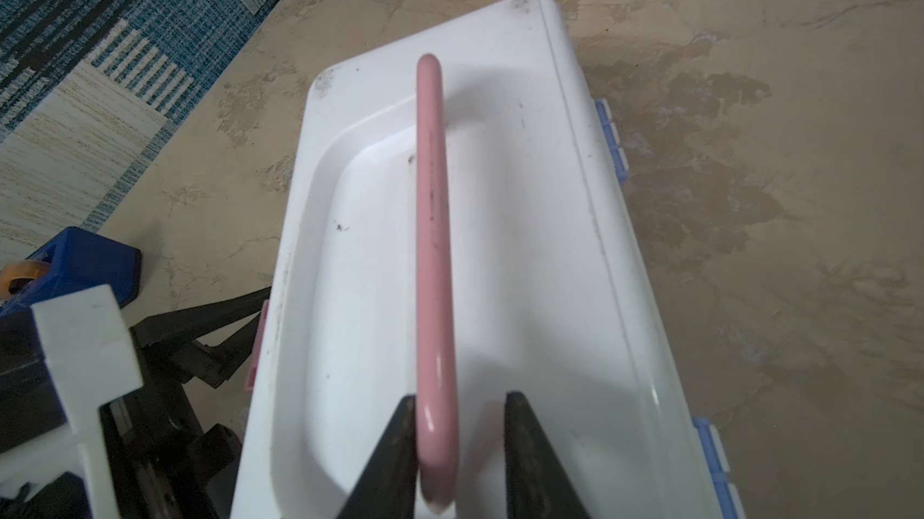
Operator: Q: in the gripper's frame, how should the end effector translate to align with the pink handle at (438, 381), in inches? Use signs: + is right and up.
Robot: (+0, +1)
